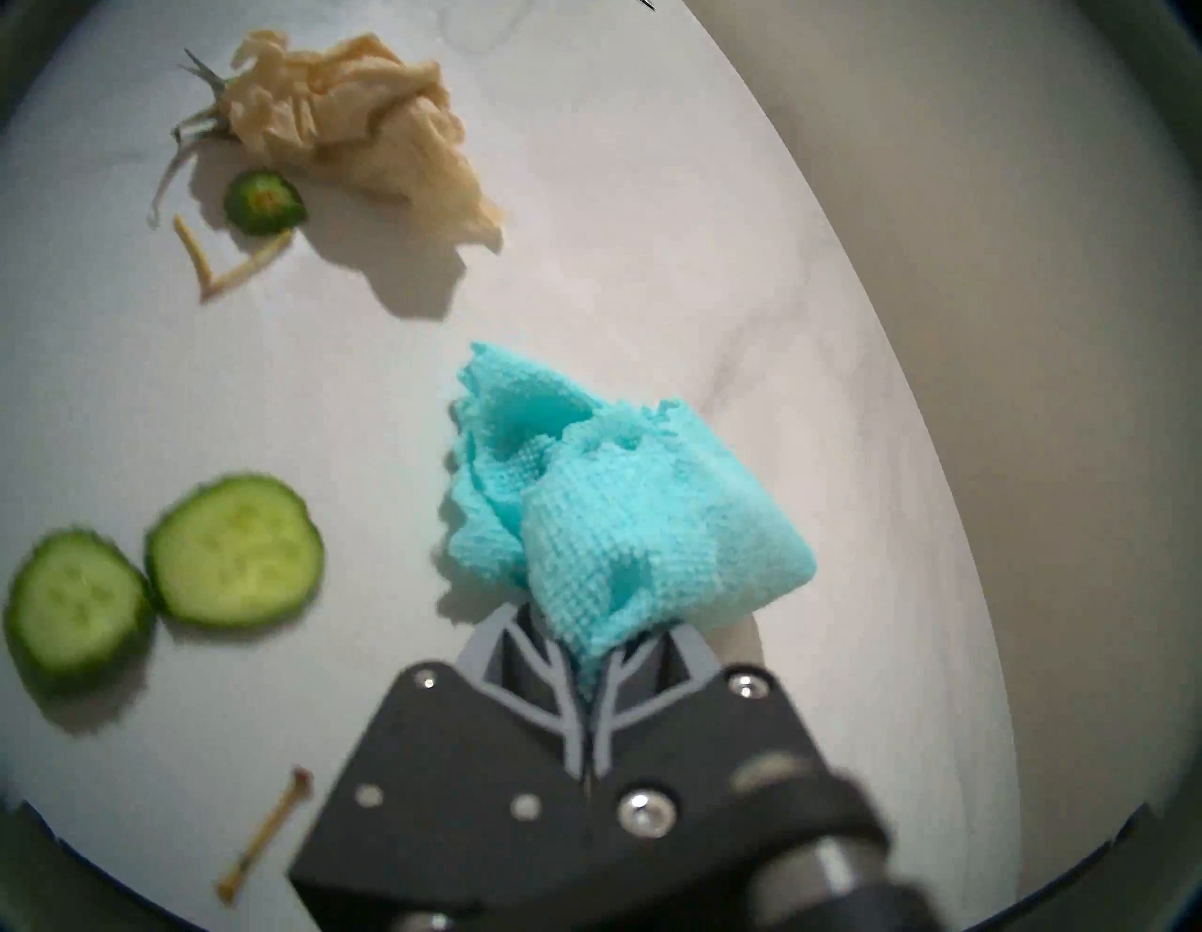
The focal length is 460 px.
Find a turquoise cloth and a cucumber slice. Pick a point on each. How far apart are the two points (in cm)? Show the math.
Turquoise cloth: pixel (620, 512), depth ≈ 8.9 cm
Cucumber slice: pixel (235, 555), depth ≈ 7.5 cm
Difference across the image ≈ 7.0 cm
Depth difference = 8.9 - 7.5 = 1.4 cm
Total distance = sqrt(difference across the image^2 + depth difference^2) = sqrt(7.0^2 + 1.4^2) = 7.1 cm
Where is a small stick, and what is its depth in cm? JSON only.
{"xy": [298, 791], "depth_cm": 6.9}
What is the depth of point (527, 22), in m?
0.238
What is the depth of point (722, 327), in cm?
24.1
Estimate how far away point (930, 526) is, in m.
0.406
